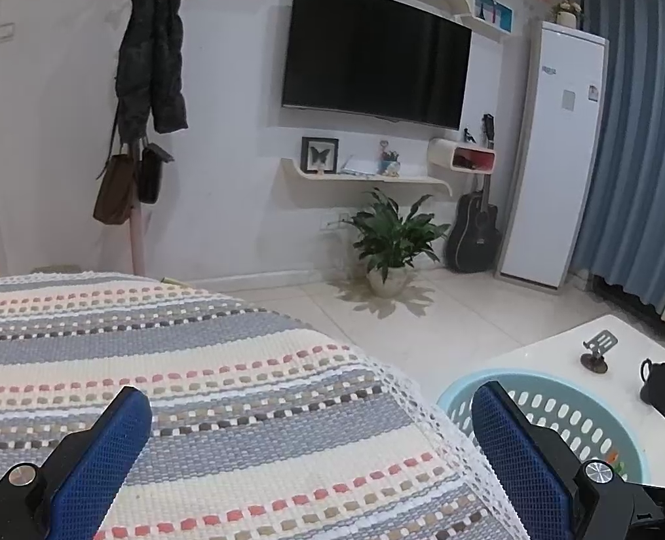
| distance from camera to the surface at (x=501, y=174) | 2.53 m |
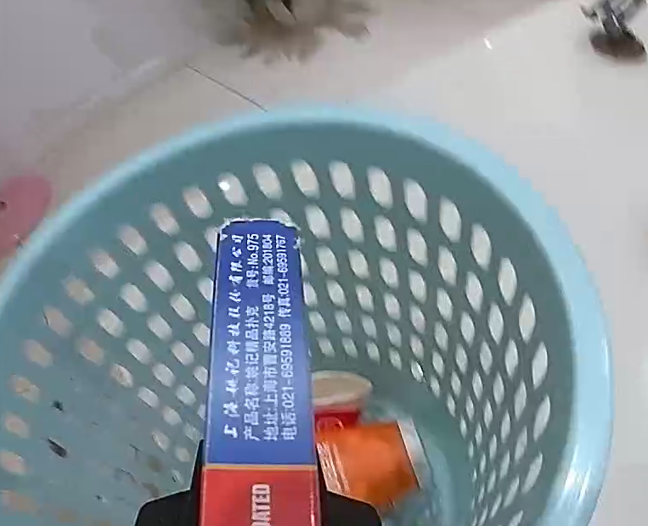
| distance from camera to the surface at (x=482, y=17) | 1.55 m |
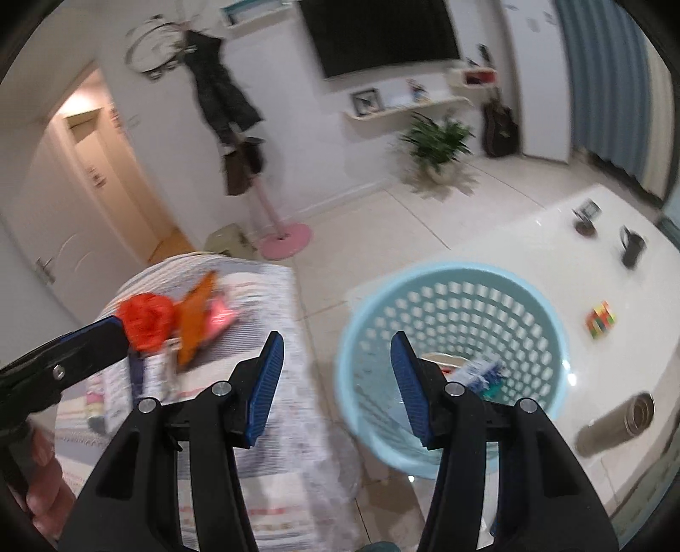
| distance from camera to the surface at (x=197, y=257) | 0.39 m |
